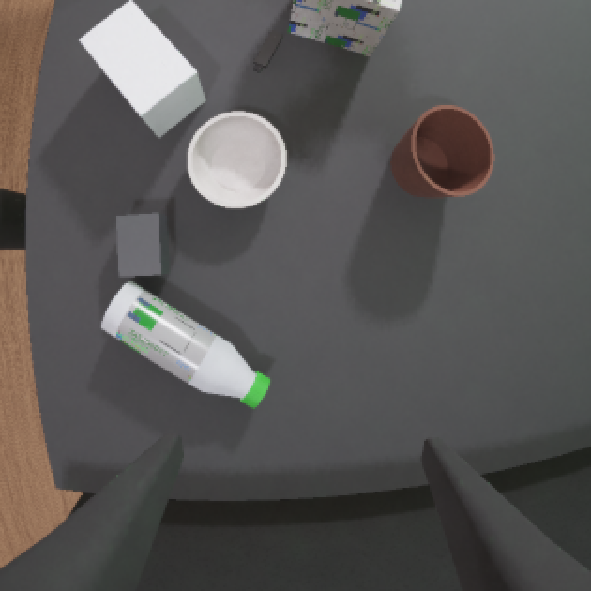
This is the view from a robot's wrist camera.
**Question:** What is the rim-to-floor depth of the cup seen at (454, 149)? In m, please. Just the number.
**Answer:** 0.071

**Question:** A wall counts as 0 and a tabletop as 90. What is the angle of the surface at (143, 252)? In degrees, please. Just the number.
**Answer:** 90

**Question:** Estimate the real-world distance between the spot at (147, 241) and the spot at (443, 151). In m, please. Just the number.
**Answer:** 0.289

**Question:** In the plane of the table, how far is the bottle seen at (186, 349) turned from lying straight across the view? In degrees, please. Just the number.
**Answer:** 32

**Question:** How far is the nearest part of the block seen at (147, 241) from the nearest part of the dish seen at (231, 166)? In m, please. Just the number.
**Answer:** 0.037

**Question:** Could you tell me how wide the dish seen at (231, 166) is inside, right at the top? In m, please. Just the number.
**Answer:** 0.075

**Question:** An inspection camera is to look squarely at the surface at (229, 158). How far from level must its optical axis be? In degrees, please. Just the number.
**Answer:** 90

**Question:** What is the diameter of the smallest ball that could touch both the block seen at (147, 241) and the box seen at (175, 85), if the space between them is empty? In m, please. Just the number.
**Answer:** 0.074

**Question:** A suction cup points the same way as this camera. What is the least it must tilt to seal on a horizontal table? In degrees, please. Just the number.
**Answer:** 9

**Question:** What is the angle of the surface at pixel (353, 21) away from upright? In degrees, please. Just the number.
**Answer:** 0

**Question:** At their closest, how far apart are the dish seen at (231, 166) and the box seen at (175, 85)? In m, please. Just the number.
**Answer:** 0.028

